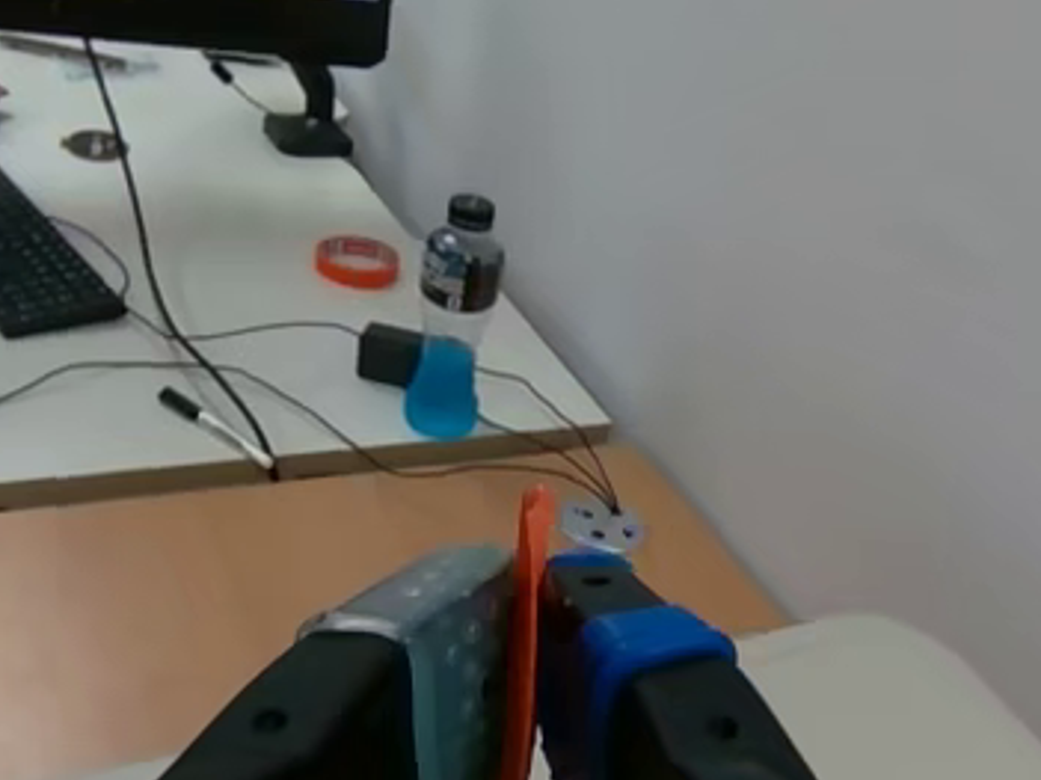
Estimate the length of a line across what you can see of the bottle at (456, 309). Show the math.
Physical size ~ 22.5 cm
Edges: (438, 438), (473, 194)
Apparent size = sqrt((473 - 438)**2 + (438 - 194)**2) = 246 px
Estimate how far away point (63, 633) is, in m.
0.802
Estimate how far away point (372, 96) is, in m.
1.549
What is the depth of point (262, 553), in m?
0.913
